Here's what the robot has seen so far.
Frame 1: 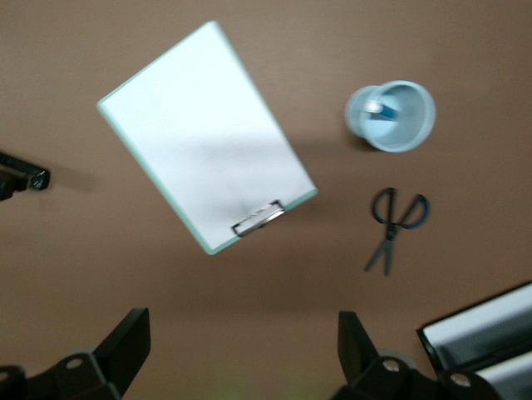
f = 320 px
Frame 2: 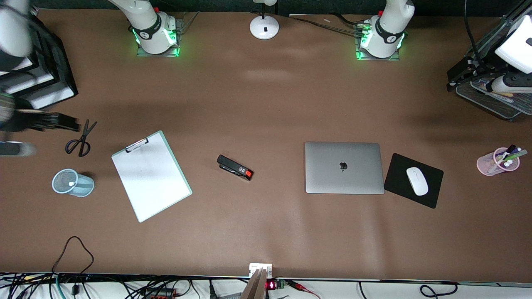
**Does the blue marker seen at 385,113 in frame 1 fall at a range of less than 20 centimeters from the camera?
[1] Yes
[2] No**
[2] No

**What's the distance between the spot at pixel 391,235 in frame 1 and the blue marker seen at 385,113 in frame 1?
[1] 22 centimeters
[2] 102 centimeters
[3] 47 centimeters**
[1] 22 centimeters

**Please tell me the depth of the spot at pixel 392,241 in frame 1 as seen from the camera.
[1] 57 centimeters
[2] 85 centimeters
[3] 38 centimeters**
[1] 57 centimeters

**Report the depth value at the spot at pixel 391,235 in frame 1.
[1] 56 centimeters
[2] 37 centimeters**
[1] 56 centimeters

